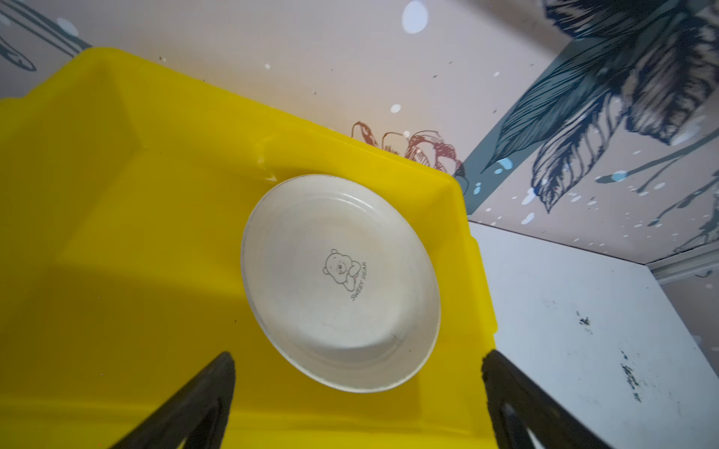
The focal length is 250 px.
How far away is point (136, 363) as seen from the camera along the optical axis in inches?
7.49

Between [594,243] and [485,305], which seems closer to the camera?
[485,305]

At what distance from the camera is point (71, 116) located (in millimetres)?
188

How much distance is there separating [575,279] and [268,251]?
0.541 metres

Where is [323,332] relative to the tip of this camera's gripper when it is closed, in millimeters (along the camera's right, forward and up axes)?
(-28, 116, -37)

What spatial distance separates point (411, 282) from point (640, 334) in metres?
0.503

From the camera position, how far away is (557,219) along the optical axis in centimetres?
47.5

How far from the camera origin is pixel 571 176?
389 millimetres

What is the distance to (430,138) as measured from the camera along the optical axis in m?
0.325

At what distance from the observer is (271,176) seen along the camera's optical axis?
30.3 centimetres

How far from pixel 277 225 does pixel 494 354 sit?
0.193m

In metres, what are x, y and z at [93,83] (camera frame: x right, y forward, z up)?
(-0.210, 0.200, 0.100)

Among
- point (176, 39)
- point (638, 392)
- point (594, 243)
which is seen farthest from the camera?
point (594, 243)

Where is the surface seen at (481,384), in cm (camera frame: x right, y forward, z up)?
(9.6, 19.7, -12.0)

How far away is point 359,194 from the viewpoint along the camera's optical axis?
0.958ft

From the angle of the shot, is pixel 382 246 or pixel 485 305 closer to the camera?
pixel 485 305

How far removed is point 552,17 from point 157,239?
409 millimetres

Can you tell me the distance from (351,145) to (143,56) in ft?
0.688

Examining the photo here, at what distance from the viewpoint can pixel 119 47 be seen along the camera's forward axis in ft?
0.760

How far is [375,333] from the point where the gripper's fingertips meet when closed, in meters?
0.147

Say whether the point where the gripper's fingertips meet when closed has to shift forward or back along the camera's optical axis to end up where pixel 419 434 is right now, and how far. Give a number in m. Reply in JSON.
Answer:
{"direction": "forward", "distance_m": 0.060}

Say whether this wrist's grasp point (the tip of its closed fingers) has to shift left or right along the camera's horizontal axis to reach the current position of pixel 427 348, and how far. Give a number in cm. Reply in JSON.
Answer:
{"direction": "right", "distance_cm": 6.1}

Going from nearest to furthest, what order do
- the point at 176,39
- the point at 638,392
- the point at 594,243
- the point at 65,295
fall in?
the point at 65,295 → the point at 176,39 → the point at 638,392 → the point at 594,243

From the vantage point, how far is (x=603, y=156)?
0.360m

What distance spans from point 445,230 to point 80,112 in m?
0.337

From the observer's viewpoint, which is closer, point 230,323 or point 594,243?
point 230,323

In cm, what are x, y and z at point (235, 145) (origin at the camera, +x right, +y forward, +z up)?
(-13.1, 27.0, 7.4)
